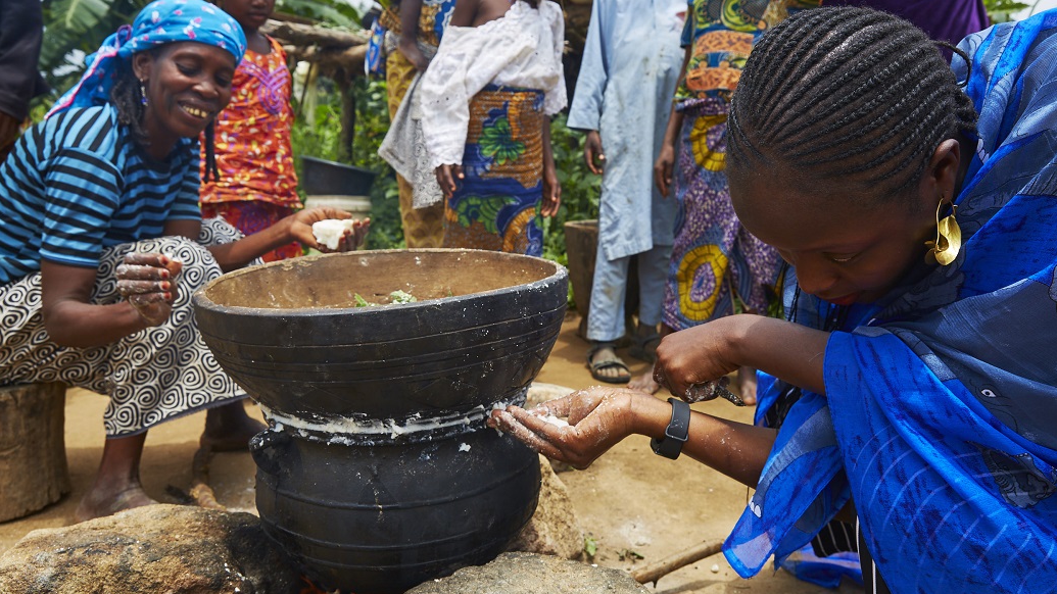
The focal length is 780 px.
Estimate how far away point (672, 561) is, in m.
2.08
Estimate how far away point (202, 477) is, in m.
2.77
